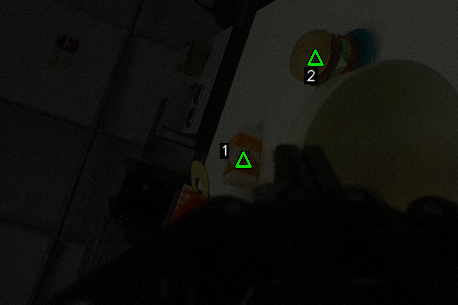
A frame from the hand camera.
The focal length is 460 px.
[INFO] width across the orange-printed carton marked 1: 52 mm
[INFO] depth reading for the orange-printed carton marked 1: 690 mm
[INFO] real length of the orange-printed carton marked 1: 98 mm
